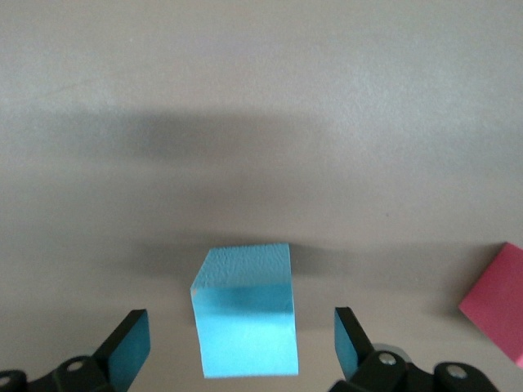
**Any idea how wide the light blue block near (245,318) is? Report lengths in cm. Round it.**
6

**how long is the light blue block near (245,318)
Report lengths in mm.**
82

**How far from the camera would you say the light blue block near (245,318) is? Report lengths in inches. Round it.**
7

